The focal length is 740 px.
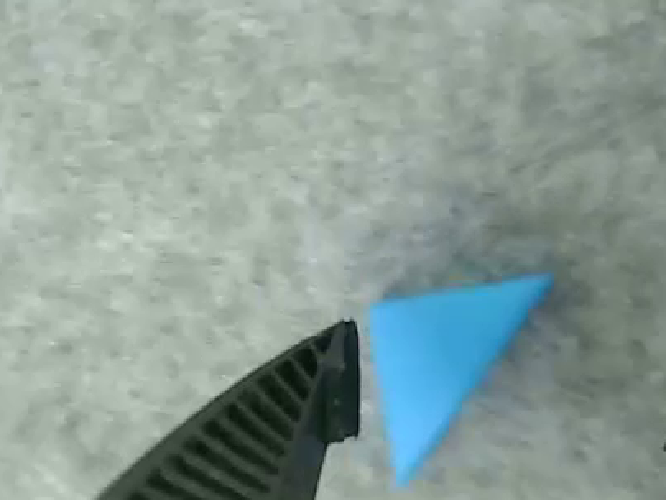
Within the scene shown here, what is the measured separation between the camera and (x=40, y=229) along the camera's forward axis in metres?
0.176

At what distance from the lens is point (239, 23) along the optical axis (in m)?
0.159

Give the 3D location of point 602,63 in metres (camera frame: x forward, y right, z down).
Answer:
(0.134, 0.050, -0.035)

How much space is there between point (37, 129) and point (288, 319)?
0.248 feet

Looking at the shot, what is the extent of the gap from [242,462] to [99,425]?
8.6 centimetres

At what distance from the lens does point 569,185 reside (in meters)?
0.137

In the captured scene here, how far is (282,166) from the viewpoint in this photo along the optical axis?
156 mm

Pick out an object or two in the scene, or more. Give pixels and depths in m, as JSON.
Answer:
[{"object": "blue triangle", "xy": [443, 346], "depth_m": 0.131}]

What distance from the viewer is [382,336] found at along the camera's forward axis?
13.5 centimetres

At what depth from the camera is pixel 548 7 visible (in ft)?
0.451

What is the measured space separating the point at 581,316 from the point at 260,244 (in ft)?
0.216

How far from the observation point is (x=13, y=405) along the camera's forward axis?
179 millimetres

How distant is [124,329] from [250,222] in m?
0.038

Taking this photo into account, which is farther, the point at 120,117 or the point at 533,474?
the point at 120,117

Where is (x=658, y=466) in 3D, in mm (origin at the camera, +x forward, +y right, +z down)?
(130, 58, 38)

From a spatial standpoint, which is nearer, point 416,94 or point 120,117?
point 416,94

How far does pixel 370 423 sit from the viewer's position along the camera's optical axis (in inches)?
5.87
